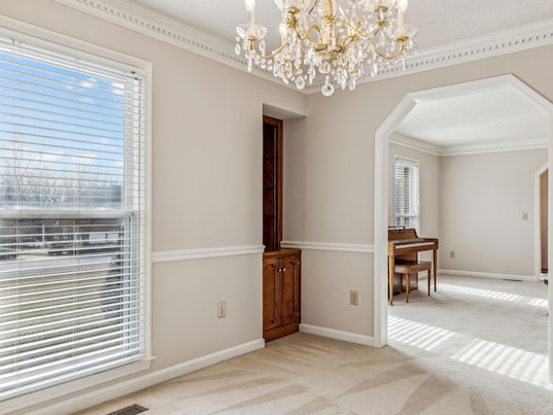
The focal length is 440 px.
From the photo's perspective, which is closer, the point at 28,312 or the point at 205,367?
the point at 28,312

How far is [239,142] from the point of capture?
3.74 metres

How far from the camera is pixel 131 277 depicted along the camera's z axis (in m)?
2.94

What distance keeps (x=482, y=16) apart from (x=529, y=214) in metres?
5.96

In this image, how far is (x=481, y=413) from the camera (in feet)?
8.65

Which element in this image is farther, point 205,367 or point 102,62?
point 205,367

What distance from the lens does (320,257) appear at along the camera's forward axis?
4.32 metres

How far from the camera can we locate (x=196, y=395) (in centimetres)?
287

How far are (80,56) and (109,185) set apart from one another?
0.80 meters

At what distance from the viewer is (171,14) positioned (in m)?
3.02

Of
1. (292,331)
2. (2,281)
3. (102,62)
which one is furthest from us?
(292,331)

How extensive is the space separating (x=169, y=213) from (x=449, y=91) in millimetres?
2444

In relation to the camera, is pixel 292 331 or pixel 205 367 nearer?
pixel 205 367

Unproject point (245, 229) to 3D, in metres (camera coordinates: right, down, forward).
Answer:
(-0.27, 0.19, 3.79)

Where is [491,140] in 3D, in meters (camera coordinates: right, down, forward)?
(3.91, -1.21, 7.90)

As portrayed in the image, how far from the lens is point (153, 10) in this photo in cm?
294

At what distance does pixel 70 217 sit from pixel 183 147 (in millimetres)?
982

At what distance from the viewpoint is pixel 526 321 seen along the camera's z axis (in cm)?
489

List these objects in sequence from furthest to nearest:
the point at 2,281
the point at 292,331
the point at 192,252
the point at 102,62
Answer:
the point at 292,331
the point at 192,252
the point at 102,62
the point at 2,281

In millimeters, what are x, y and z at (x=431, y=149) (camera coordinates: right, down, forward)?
(3012, -1117, 8435)

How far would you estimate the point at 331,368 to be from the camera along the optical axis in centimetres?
338

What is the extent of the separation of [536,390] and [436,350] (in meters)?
0.95

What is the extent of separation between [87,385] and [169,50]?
2.31 m
